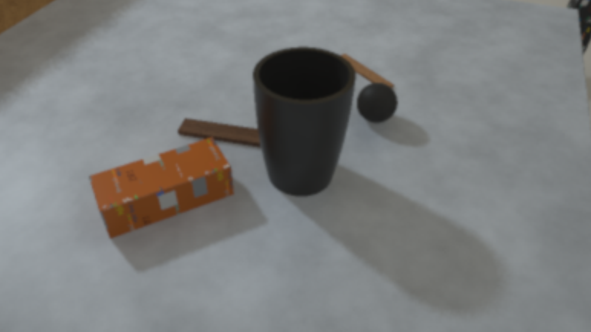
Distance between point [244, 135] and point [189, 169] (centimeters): 9
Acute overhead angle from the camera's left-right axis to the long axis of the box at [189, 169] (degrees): 28
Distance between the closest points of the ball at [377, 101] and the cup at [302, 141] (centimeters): 6
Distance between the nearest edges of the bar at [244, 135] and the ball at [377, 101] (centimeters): 8
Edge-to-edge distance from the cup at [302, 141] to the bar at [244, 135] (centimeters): 1
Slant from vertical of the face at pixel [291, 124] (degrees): 2
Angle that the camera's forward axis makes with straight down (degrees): 46
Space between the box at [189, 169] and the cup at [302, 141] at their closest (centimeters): 3
